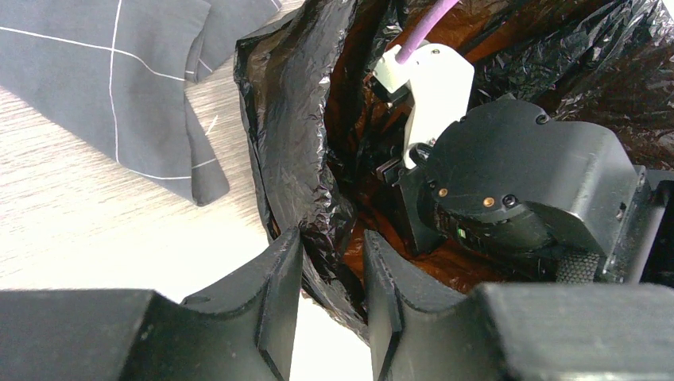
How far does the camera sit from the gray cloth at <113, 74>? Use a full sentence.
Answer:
As far as I can tell, the gray cloth at <113, 74> is 275 millimeters from the camera.
